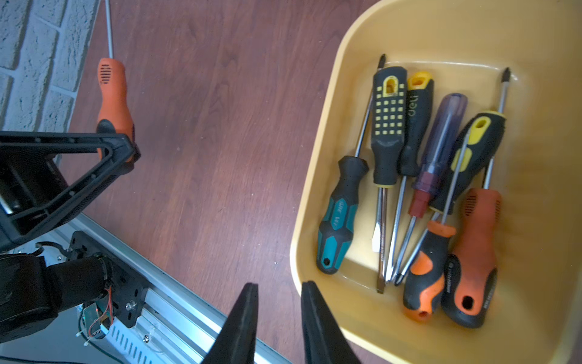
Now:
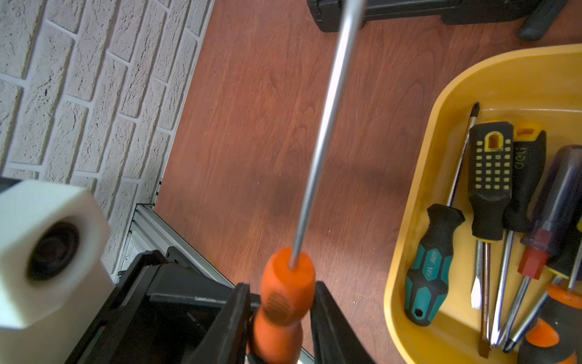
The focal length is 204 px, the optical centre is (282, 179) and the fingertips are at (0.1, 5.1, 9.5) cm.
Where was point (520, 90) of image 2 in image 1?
[416, 40]
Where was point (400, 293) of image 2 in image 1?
[313, 246]
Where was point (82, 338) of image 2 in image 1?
out of view
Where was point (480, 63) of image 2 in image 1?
[381, 2]
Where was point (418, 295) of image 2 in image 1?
[326, 245]
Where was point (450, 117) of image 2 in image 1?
[359, 66]
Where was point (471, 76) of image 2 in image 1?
[372, 17]
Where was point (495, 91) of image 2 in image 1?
[398, 41]
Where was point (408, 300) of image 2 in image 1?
[319, 251]
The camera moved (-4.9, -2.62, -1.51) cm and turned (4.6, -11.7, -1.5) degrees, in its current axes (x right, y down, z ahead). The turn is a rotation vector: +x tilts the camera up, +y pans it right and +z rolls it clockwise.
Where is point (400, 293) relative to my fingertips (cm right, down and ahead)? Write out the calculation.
Same point in image 1: (313, 246)
Lens distortion: small
With the camera's turn undone = (313, 246) rotated by (-4.6, 11.7, 1.5) degrees = (357, 270)
Disparity in x = 357 - 400 = -43 px
Pixels from centre = 357 - 282 = 75 px
Depth = (focal length * move right - pixels from centre * move ahead) / disparity = (204 * (-4.9) - 75 * (-1.51)) / (-43) = (-999.6 - (-113.25)) / (-43) = -886.35 / (-43) = 20.6 cm
Right of the camera: about 12.1 cm
Down from the camera: about 10.8 cm
Offset = (right, down, depth) - fingertips = (12.1, 10.8, 20.6) - (0.1, 5.1, 9.5) = (12.0, 5.7, 11.1) cm
Would the fingertips close on that exact spot? no
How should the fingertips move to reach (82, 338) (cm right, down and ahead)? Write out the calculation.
Same point in image 1: out of view, so can't triangulate
Depth by eye: about 9.5 cm
Right of the camera: about -9.3 cm
Down from the camera: about 7.0 cm
Offset = (right, down, depth) - fingertips = (-9.3, 7.0, 9.5) - (0.1, 5.1, 9.5) = (-9.4, 1.9, 0.0) cm
Would the fingertips close on that exact spot? no
